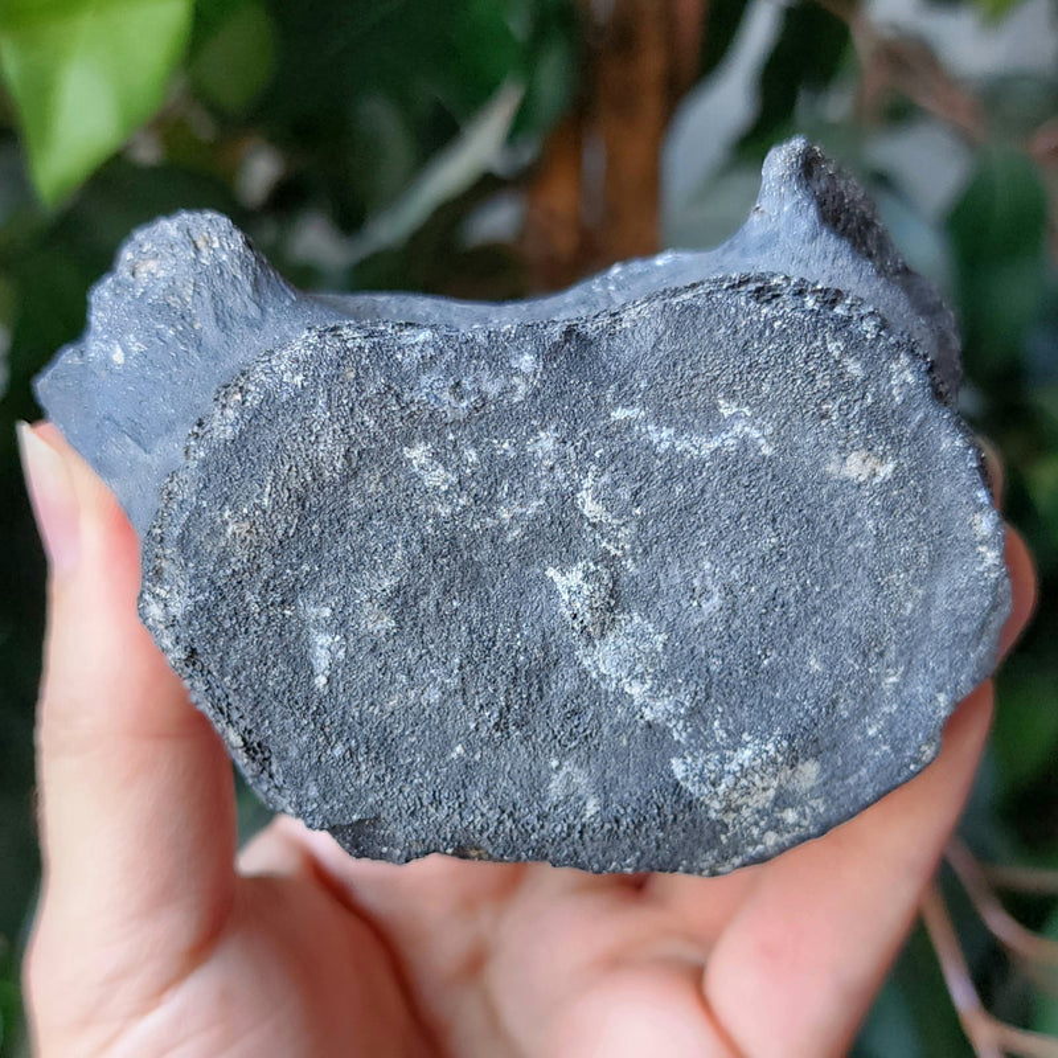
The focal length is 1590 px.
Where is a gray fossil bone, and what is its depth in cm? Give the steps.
Location: (554, 537)
Opposite edges: (65, 431), (1004, 570)
Span in the image = √((1004 − 65)² + (570 − 431)²) = 949 px
True span ≈ 9.7 cm
Distance = focal length × true span / span in the image = 1590 × 9.7 / 949 = 16.3 cm
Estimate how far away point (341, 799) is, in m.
0.16
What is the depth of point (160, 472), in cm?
16.2
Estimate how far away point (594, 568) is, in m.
0.16
